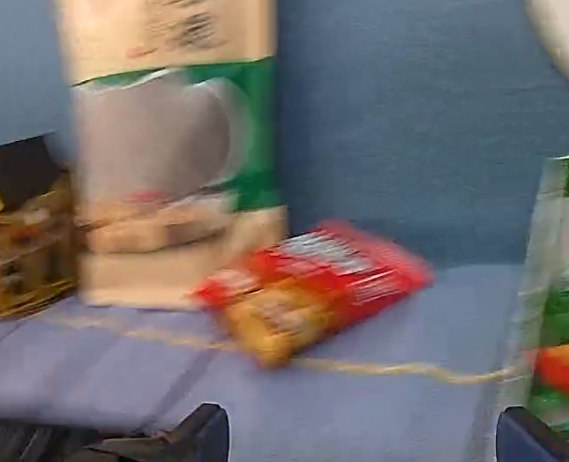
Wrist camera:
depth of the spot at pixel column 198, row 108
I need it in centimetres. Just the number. 38.6
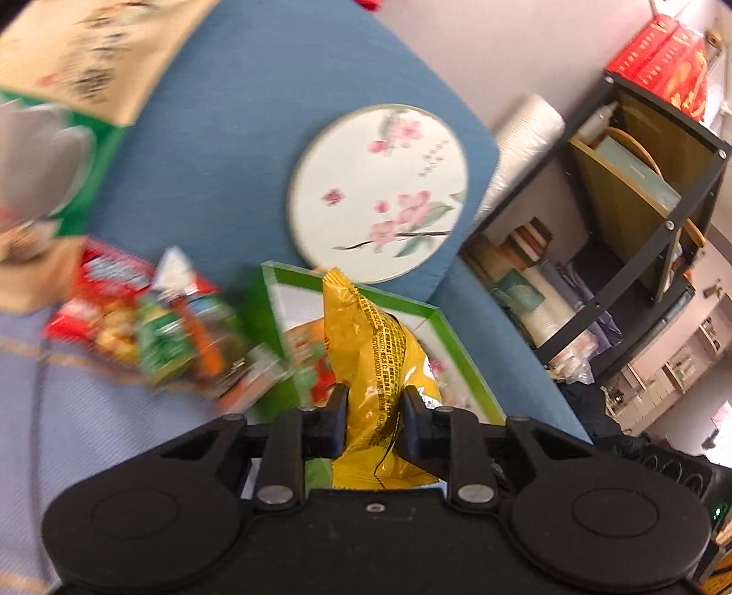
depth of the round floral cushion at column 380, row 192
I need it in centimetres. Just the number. 32.4
